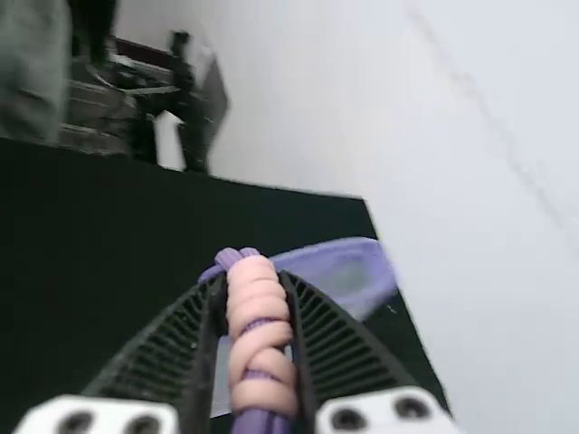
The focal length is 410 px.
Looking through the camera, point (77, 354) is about 34.3 centimeters away.
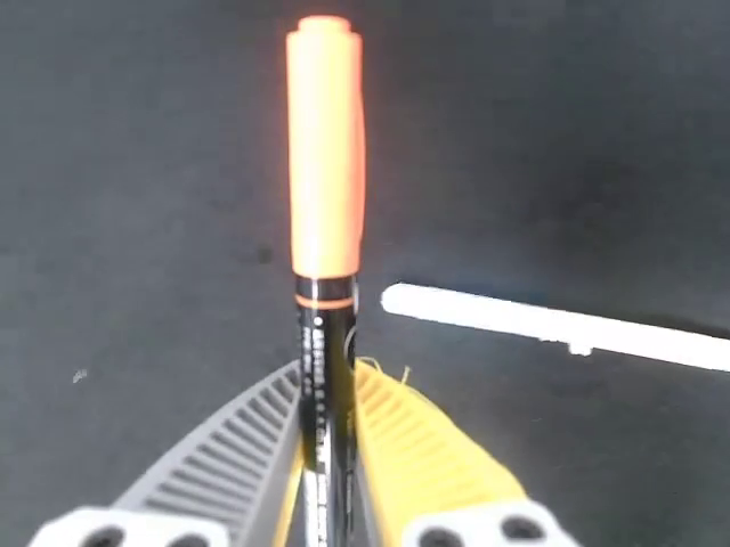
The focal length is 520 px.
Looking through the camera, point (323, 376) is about 11.2 centimeters away.
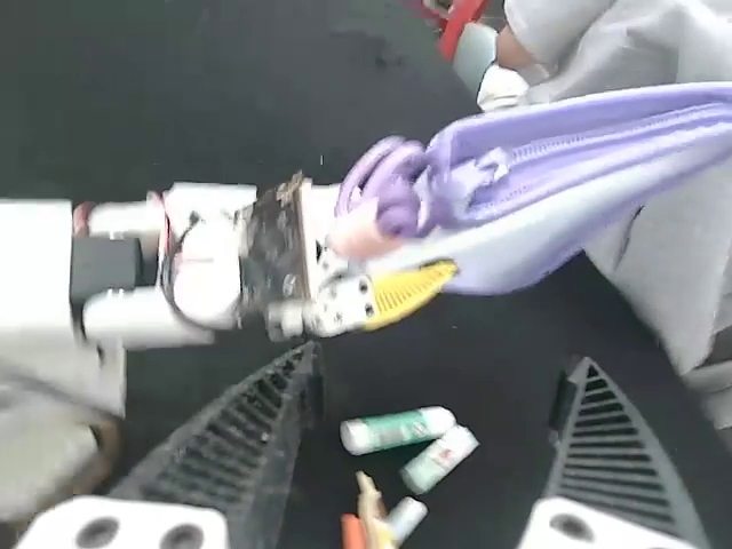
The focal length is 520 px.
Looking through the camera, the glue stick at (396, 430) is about 35.4 centimeters away.
